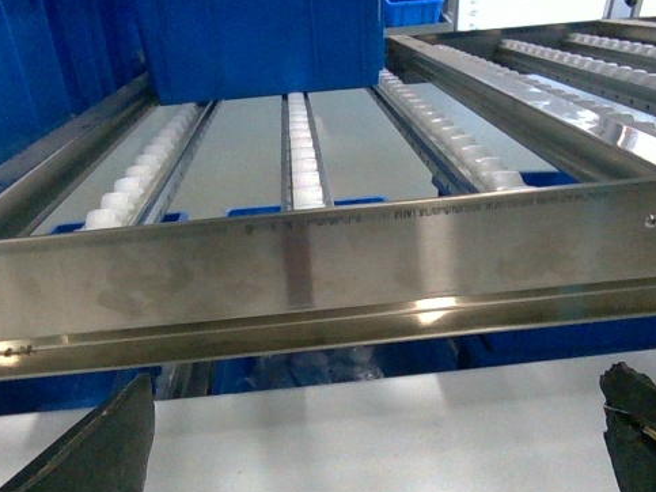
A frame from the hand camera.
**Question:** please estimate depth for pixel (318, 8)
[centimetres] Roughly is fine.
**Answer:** ~74 centimetres

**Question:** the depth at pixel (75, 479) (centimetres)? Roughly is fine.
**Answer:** ~7 centimetres

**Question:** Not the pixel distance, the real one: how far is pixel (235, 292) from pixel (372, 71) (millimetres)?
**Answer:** ~557 millimetres

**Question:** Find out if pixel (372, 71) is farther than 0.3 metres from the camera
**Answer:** yes

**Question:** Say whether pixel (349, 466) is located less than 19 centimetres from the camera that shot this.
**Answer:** no

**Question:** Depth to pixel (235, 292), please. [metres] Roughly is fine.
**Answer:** ~0.32 metres

